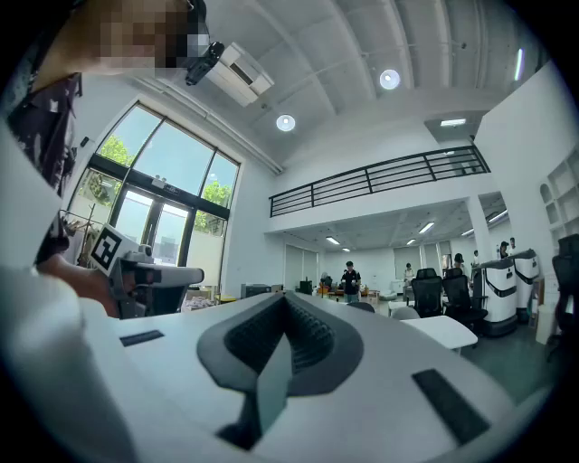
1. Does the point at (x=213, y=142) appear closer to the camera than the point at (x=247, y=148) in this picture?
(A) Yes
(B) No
A
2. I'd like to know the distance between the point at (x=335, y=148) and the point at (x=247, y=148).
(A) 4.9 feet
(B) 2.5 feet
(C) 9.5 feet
C
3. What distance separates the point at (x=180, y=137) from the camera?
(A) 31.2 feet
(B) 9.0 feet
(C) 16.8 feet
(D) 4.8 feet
B
